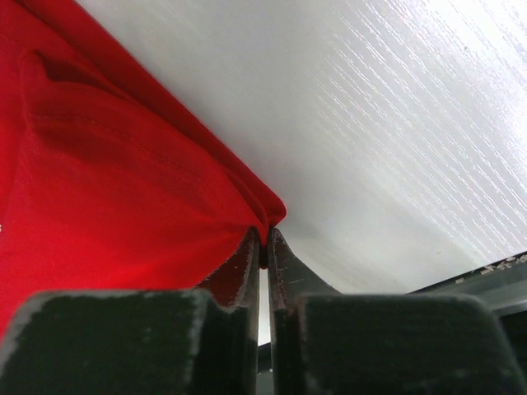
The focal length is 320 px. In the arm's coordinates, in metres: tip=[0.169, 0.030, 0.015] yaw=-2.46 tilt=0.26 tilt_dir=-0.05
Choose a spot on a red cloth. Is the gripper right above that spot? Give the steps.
Red cloth: pixel (123, 195)
Spot straight below the gripper: (265, 232)
Gap right in the image ≈ -0.062 m
Gap up in the image ≈ 0.020 m
Image right, in the arm's axes = (cos(yaw), sin(yaw)) = (cos(-2.46), sin(-2.46)) = (-0.777, -0.630)
Image up, in the arm's axes = (-sin(yaw), cos(yaw)) = (0.630, -0.777)
Move = gap right * image right + gap up * image up = -0.062 * (-0.777, -0.630) + 0.020 * (0.630, -0.777) = (0.061, 0.024) m
Target = tip + move = (0.169, 0.030) + (0.061, 0.024) = (0.230, 0.054) m
Distance to move = sqrt(0.061^2 + 0.024^2) = 0.066 m
Lined up (within 0.02 m)? 0.066 >= 0.02, so no
